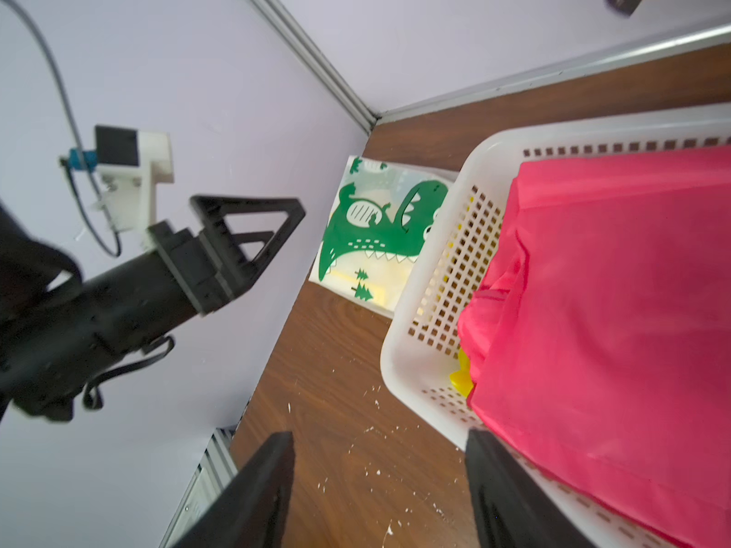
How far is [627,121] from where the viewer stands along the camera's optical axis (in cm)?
23.8

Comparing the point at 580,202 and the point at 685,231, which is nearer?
the point at 685,231

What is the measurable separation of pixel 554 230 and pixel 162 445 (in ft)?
2.392

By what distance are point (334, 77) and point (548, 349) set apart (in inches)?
25.03

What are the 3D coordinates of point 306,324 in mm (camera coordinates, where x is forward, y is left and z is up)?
(584, 111, -90)

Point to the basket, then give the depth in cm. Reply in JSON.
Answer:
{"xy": [403, 365], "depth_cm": 30.4}

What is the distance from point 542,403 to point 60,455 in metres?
0.715

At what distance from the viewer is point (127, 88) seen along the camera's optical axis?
47.6cm

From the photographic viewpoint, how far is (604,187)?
0.232 m

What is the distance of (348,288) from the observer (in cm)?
47.6

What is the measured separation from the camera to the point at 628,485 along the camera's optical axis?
0.575ft

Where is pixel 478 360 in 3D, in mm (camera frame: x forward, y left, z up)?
(278, -102, -73)

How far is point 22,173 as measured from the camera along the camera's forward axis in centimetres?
42.0

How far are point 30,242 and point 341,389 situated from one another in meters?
0.373

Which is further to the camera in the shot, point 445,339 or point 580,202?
point 445,339

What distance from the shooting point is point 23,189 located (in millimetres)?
423

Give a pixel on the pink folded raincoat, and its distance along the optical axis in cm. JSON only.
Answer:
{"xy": [649, 285], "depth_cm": 20.2}

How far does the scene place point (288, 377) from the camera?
1.823 feet

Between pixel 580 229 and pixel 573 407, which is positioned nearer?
pixel 573 407
